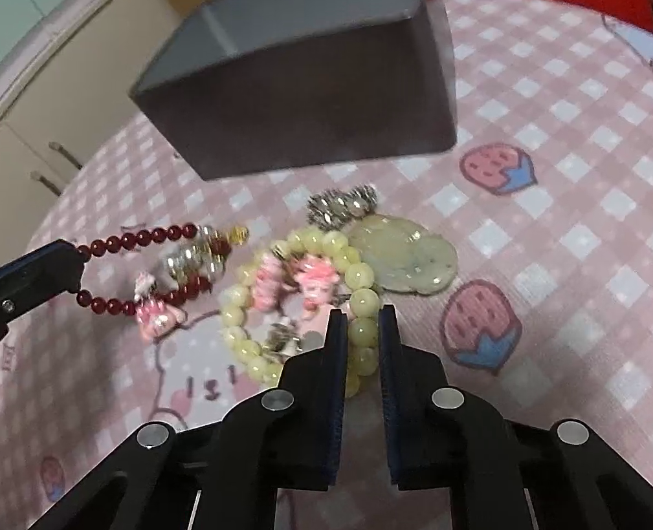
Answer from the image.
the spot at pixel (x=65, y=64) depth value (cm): 61.8
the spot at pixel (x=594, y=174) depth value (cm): 13.2
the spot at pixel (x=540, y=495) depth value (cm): 6.2
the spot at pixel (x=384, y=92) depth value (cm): 14.2
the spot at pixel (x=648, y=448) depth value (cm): 8.4
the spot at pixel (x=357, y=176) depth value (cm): 17.8
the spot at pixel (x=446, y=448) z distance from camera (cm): 7.1
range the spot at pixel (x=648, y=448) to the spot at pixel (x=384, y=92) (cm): 15.8
